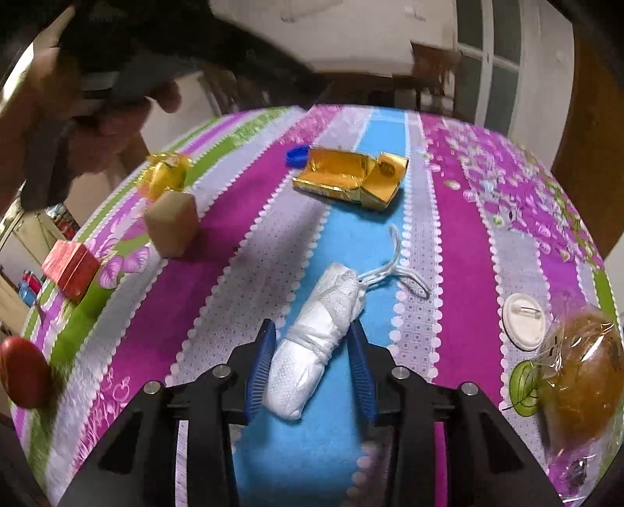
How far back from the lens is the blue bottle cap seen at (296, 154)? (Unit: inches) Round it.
10

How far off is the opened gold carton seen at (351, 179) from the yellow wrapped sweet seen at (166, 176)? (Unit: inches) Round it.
8

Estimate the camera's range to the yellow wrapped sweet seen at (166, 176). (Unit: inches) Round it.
9

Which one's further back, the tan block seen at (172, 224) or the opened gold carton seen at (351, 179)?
opened gold carton

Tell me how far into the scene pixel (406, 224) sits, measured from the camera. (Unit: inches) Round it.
7

